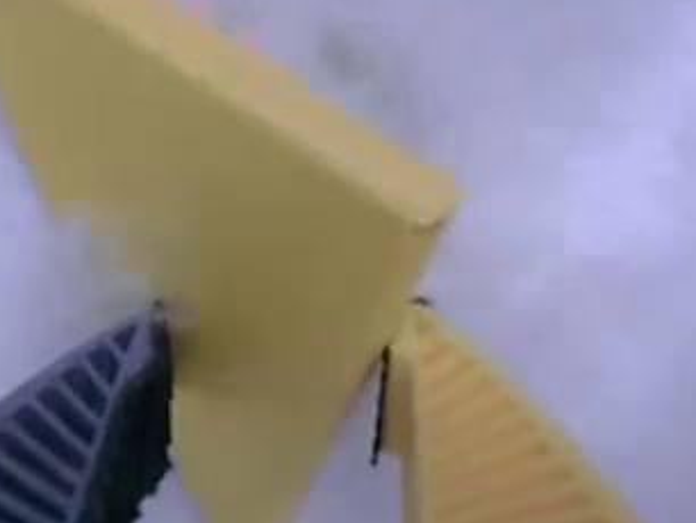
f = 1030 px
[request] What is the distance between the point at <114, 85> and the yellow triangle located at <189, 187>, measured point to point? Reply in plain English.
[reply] A straight line from the point at <114, 85> to the yellow triangle located at <189, 187> would be 1.4 centimetres long.
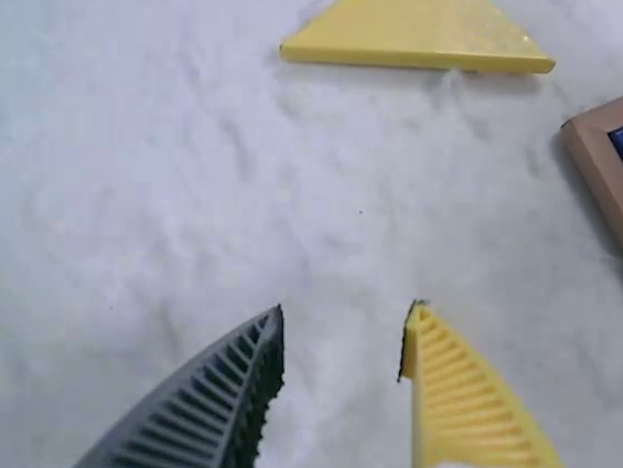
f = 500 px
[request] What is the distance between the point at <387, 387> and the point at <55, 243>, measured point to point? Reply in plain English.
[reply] A straight line from the point at <387, 387> to the point at <55, 243> would be 11.4 centimetres long.
